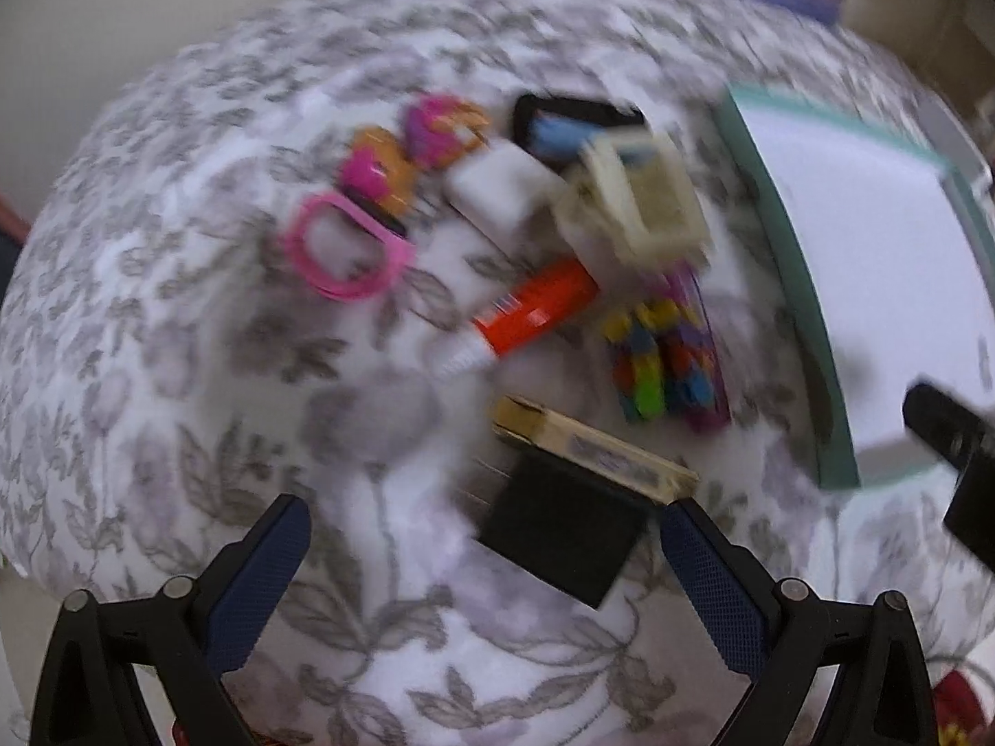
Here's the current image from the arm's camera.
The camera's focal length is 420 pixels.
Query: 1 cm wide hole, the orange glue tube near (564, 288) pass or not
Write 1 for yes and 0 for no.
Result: 0
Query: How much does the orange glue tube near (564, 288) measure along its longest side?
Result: About 7.7 cm, I think.
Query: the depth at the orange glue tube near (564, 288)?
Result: It's about 16.3 cm away.
